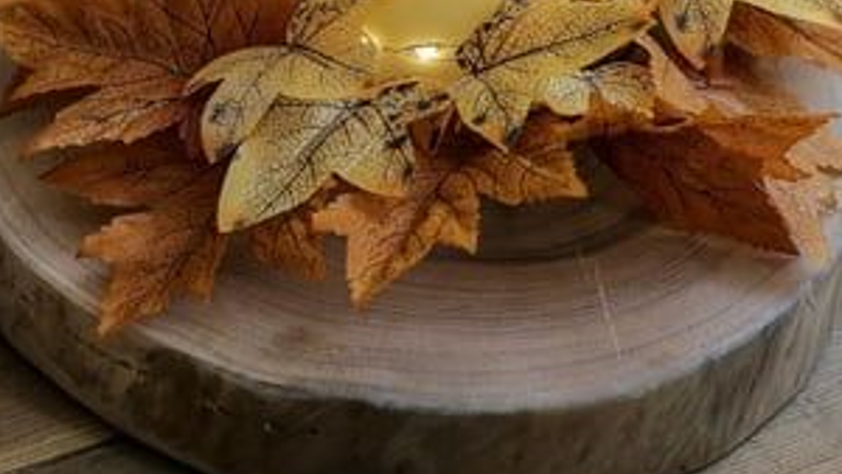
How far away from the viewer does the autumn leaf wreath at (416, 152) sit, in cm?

81

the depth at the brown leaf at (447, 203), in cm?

80

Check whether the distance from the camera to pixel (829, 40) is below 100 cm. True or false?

true

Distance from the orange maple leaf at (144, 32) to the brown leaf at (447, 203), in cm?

10

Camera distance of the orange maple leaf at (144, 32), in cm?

85

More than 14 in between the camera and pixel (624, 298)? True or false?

true

